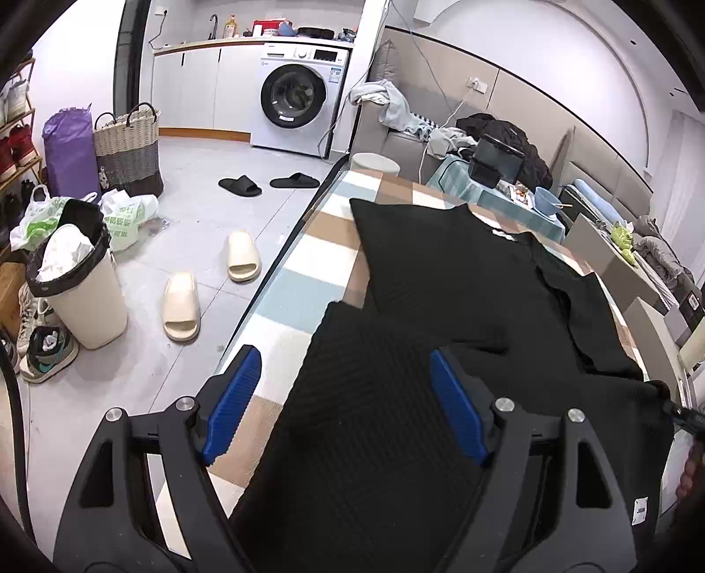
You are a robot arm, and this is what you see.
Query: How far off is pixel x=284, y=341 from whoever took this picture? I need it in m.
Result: 0.249
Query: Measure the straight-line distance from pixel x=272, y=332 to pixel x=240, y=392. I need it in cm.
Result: 16.5
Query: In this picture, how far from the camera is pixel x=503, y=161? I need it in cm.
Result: 137.4
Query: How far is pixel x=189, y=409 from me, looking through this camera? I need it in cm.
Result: 6.8
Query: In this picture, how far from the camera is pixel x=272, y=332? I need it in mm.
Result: 253
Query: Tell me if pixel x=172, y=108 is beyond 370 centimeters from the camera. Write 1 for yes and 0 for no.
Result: 0
